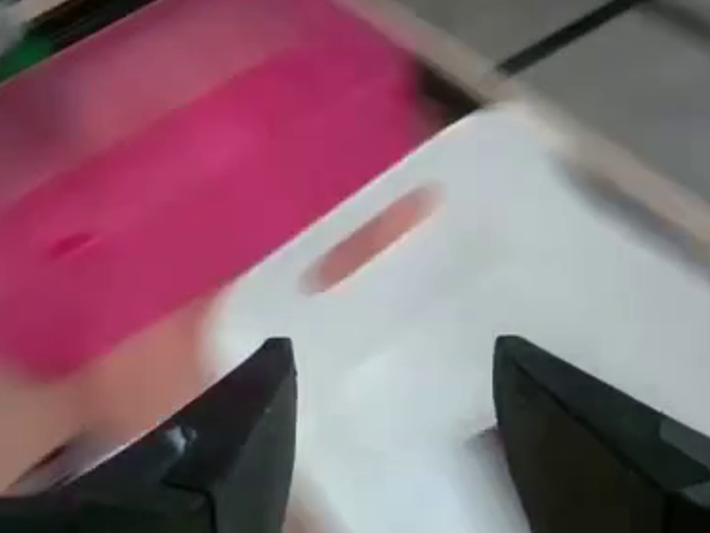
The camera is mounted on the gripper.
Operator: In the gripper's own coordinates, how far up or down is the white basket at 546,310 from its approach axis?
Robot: 0.051 metres down
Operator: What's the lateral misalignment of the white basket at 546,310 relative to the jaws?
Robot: 0.069 metres right
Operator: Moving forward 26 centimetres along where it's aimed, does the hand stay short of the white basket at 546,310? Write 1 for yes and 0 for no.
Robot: 0
